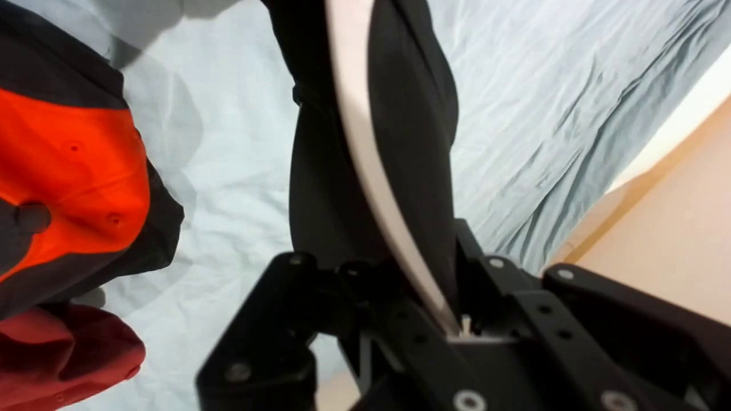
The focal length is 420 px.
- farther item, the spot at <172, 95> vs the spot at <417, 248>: The spot at <172, 95>
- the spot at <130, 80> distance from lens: 31.4 cm
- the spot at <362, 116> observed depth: 10.5 cm
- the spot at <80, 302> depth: 43.1 cm
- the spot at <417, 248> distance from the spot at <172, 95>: 30.4 cm
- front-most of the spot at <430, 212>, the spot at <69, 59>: The spot at <430, 212>
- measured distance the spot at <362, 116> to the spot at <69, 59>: 22.4 cm
